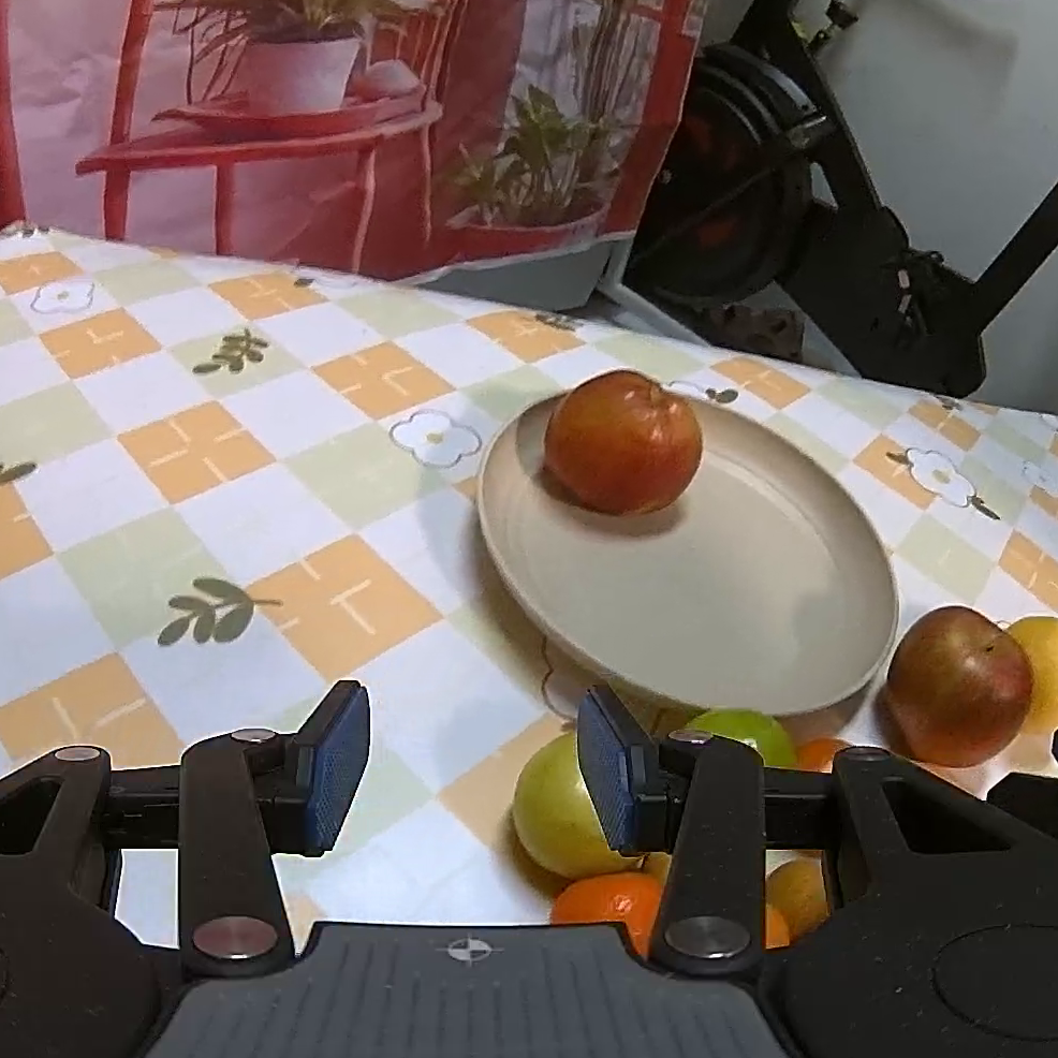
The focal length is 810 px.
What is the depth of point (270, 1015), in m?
0.049
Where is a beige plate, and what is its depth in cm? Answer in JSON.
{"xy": [752, 592], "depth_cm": 34.8}
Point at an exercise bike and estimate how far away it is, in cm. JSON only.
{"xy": [734, 219], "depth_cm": 131.5}
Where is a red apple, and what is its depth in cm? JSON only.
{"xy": [621, 438], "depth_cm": 33.7}
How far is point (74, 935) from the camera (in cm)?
5.5
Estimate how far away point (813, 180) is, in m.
1.213
